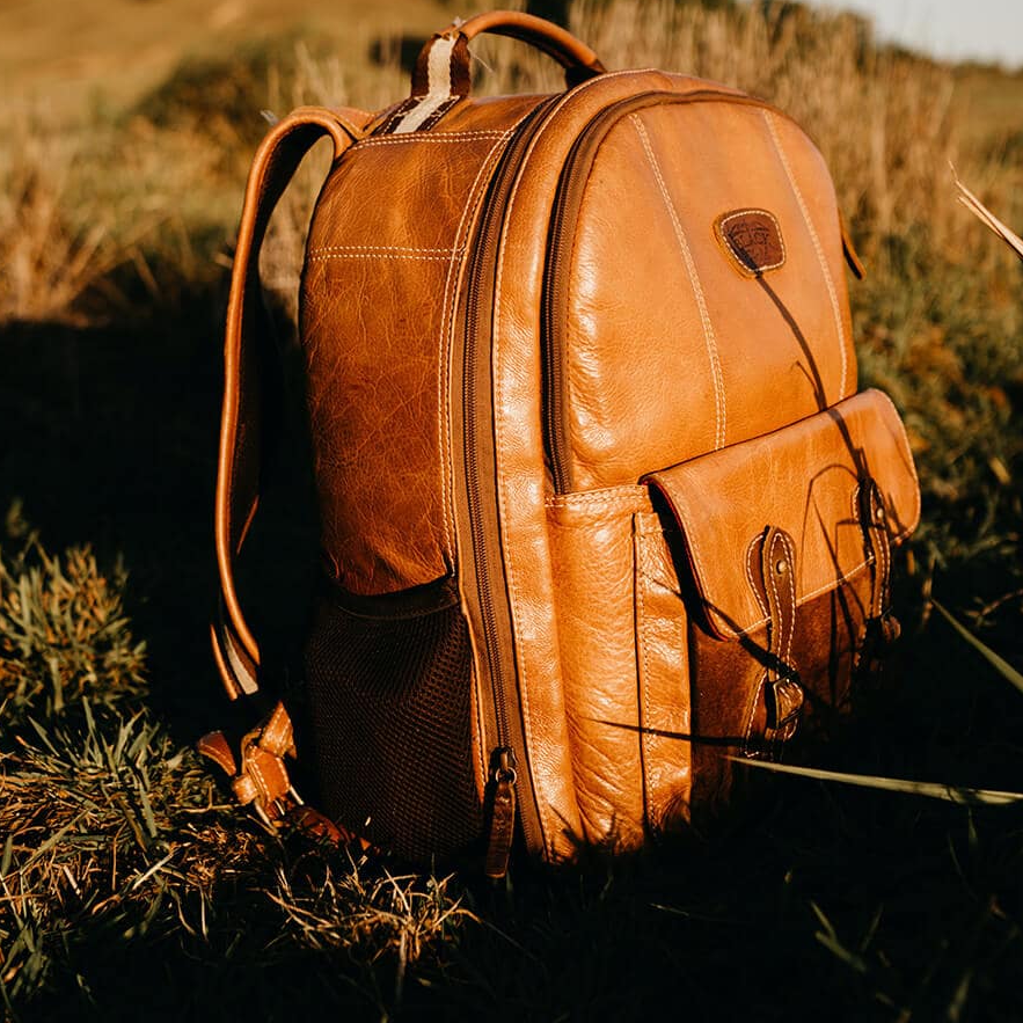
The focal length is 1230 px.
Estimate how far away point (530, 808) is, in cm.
60.3
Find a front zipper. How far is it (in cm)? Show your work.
Position in the image: (556, 439)
Endpoints: (490, 872), (562, 95)
Size in pixels = sqrt((562 - 490)**2 + (872 - 95)**2) = 780 px
Actual size ~ 37.9 cm
Distance = focal length * actual size / size in pixels = 1230 * 37.9 / 780 = 59.8 cm
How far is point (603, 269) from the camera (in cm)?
60.1
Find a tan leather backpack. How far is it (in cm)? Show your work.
Position in the image: (560, 457)
Endpoints: (499, 872), (601, 65)
Size in pixels = sqrt((601 - 499)**2 + (872 - 65)**2) = 813 px
Actual size ~ 41.3 cm
Distance = focal length * actual size / size in pixels = 1230 * 41.3 / 813 = 62.5 cm
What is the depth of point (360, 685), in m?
0.641
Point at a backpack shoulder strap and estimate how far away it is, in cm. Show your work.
Position in the image: (256, 373)
Endpoints: (229, 693), (293, 110)
Size in pixels = sqrt((293 - 229)**2 + (693 - 110)**2) = 587 px
Actual size ~ 34.3 cm
Distance = focal length * actual size / size in pixels = 1230 * 34.3 / 587 = 71.9 cm
